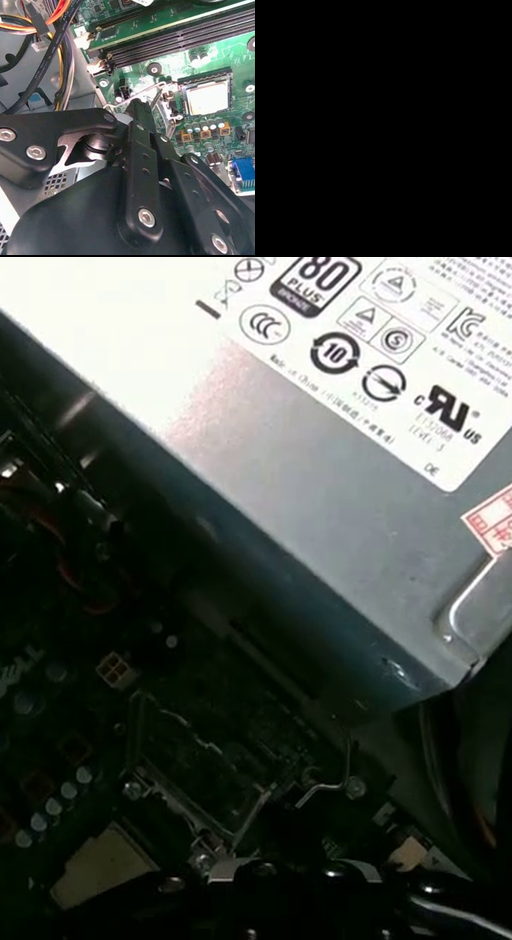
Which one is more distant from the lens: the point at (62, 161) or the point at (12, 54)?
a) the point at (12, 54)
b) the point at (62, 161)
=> a
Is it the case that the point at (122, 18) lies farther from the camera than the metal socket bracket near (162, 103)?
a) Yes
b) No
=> b
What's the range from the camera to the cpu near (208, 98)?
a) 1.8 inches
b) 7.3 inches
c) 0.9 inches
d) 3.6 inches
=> b
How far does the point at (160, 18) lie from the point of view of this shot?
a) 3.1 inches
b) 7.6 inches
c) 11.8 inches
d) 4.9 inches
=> d
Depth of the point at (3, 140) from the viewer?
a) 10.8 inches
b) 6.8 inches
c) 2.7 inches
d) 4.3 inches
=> c
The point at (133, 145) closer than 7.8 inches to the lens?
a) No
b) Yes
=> b
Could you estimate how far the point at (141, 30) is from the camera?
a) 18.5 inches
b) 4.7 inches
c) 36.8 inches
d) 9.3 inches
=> b
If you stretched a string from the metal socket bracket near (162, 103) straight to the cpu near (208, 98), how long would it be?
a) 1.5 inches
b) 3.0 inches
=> a
